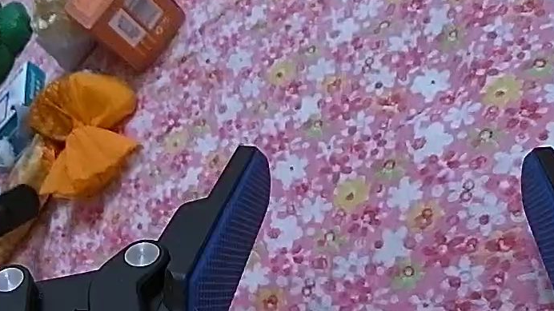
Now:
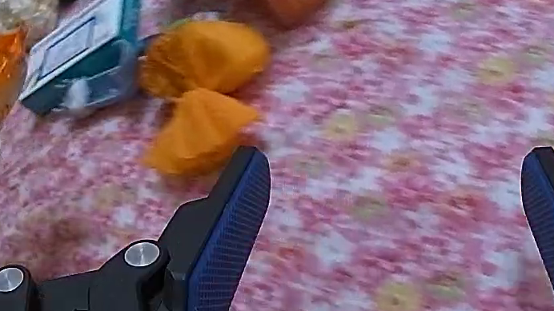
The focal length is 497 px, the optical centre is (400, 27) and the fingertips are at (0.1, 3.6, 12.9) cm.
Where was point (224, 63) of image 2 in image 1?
[106, 106]
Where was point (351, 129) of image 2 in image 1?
[182, 141]
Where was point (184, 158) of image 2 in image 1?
[81, 179]
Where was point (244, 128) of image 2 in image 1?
[125, 152]
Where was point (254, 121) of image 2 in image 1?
[131, 146]
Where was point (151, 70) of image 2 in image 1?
[42, 113]
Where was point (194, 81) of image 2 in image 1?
[79, 120]
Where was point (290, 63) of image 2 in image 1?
[142, 99]
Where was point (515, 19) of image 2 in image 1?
[297, 27]
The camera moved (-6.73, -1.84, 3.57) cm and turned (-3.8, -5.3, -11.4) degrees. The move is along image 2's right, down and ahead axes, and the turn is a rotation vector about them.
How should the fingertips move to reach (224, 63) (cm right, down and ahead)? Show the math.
Match in image 1: (106, 106)
Lens distortion: too large to triangulate
Depth ~ 19.0 cm
Right of the camera ~ -7.0 cm
Down from the camera ~ 1.4 cm
Offset = (right, down, depth) - fingertips = (-7.0, 1.4, 19.0) - (0.1, 3.6, 12.9) = (-7.1, -2.2, 6.1) cm
Between the fingers? no
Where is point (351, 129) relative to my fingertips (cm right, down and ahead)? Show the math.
Match in image 1: (182, 141)
Lens distortion: too large to triangulate
Depth ~ 17.9 cm
Right of the camera = (x - centre x) * depth / focal length = (351 - 400) * 17.9 / 497 = -1.8 cm
Down from the camera = (y - centre y) * depth / focal length = (129 - 27) * 17.9 / 497 = 3.7 cm
Offset = (right, down, depth) - fingertips = (-1.8, 3.7, 17.9) - (0.1, 3.6, 12.9) = (-1.9, 0.1, 5.0) cm
Between the fingers? no
